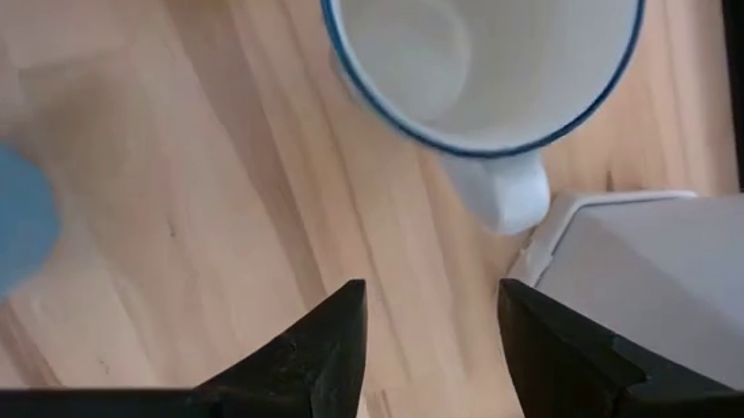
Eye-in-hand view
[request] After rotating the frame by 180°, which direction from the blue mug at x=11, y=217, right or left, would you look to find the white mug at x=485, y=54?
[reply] left
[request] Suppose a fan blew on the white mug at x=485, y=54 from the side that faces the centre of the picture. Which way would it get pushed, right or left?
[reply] right
